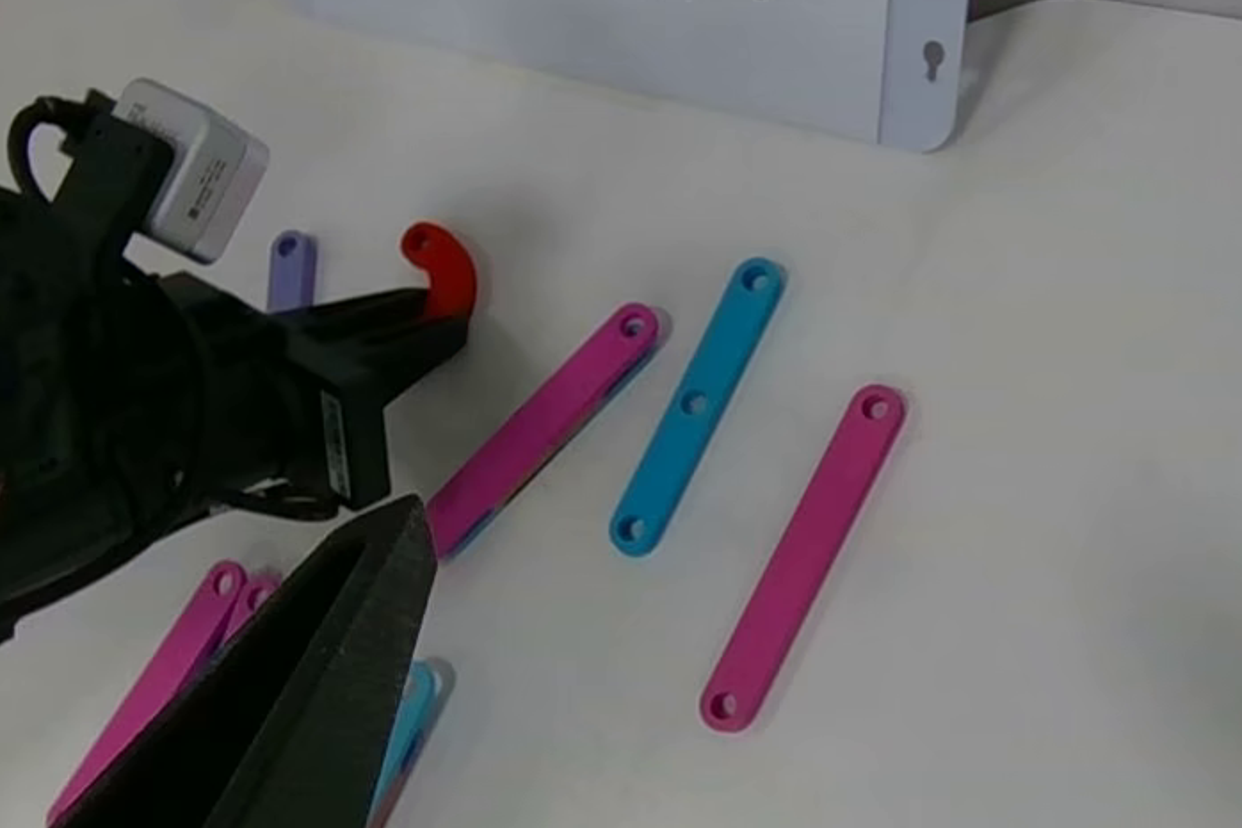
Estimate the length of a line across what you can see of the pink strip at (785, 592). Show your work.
Actual size ~ 13.1 cm
Opposite edges: (717, 729), (889, 387)
Apparent size = sqrt((889 - 717)**2 + (729 - 387)**2) = 383 px
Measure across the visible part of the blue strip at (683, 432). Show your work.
Actual size ~ 12.1 cm
Opposite edges: (624, 553), (768, 263)
Apparent size = sqrt((768 - 624)**2 + (553 - 263)**2) = 324 px
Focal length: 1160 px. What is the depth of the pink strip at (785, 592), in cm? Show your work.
Distance from the camera = focal length * actual size / apparent size = 1160 * 13.1 / 383 = 39.7 cm
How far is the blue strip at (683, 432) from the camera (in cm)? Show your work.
Distance from the camera = focal length * actual size / apparent size = 1160 * 12.1 / 324 = 43.3 cm
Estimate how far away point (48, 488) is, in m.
0.324
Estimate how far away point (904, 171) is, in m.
0.425
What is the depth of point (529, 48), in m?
0.489
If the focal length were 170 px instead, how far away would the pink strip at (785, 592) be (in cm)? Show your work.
Distance from the camera = focal length * actual size / apparent size = 170 * 13.1 / 383 = 5.8 cm
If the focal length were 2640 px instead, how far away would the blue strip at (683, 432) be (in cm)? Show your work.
Distance from the camera = focal length * actual size / apparent size = 2640 * 12.1 / 324 = 98.6 cm
